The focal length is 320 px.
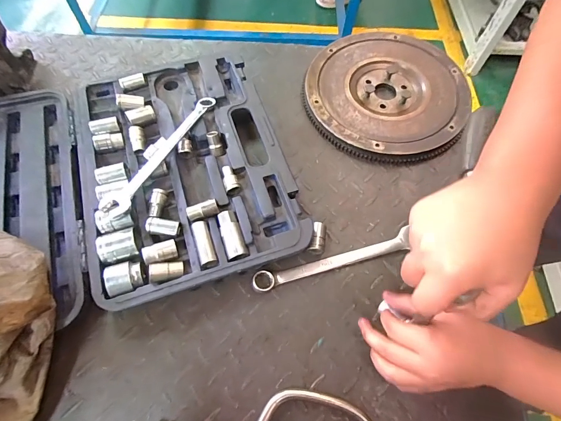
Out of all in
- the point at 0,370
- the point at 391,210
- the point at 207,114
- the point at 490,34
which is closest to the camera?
the point at 0,370

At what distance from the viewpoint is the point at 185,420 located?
35.2 centimetres

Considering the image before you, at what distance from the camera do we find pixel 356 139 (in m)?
0.501

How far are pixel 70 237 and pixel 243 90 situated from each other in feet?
1.071

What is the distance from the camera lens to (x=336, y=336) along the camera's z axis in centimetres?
38.7

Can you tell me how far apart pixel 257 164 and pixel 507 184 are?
0.333 meters

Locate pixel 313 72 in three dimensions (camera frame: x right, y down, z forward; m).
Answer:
(0.059, -0.242, 0.568)

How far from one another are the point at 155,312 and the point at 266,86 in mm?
413

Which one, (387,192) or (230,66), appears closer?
(387,192)

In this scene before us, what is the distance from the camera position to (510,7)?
1.261m

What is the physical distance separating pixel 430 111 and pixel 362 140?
0.129 meters

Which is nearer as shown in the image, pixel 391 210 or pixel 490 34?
pixel 391 210

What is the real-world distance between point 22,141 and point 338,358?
1.810 feet

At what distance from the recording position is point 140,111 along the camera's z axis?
48.4 cm

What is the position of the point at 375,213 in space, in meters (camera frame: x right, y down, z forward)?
(0.136, 0.004, 0.464)

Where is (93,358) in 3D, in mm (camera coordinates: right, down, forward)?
(-219, 174, 380)

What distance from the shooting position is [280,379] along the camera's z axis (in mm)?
370

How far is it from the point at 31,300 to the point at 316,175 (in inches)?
15.03

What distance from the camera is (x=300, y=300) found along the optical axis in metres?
0.412

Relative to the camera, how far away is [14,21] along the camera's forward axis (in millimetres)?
2016

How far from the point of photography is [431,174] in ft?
1.620

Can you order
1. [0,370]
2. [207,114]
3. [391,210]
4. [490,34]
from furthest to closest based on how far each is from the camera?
[490,34], [207,114], [391,210], [0,370]

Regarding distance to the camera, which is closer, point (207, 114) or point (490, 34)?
point (207, 114)
